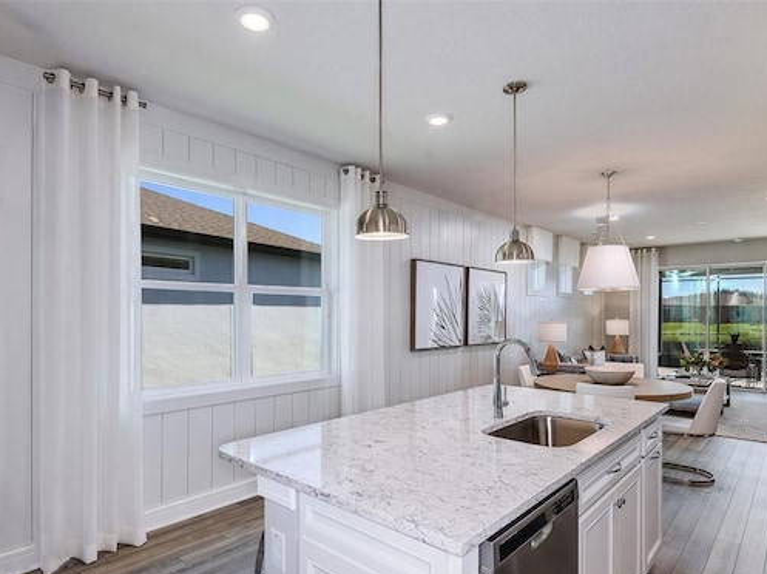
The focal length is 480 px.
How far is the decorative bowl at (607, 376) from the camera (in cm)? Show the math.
Edges: (585, 371), (634, 374)
Physical span ≈ 40.0 cm
Span in the image = √((634 − 585)² + (374 − 371)²) = 49 px
Depth = focal length × physical span / span in the image = 480 × 40.0 / 49 = 391.8 cm
